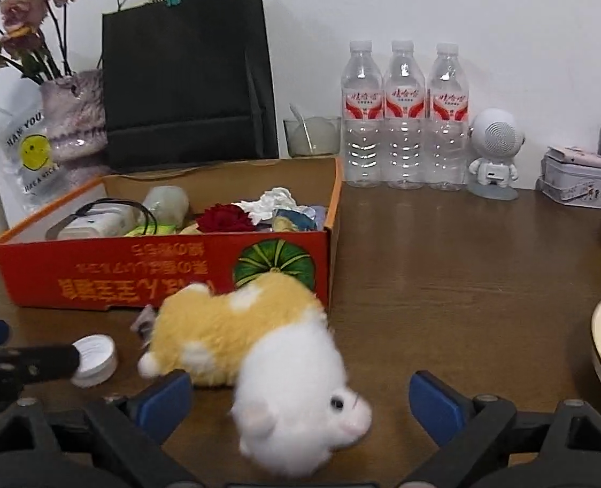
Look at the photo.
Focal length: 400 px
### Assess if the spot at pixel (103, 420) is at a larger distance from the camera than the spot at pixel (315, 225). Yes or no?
no

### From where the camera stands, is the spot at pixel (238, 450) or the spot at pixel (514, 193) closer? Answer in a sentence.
The spot at pixel (238, 450) is nearer the lens.

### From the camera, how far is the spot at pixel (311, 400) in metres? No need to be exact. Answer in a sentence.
The camera is 0.16 m from the spot at pixel (311, 400).

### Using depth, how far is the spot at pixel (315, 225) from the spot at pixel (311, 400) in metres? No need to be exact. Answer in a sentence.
The distance is about 0.26 m.

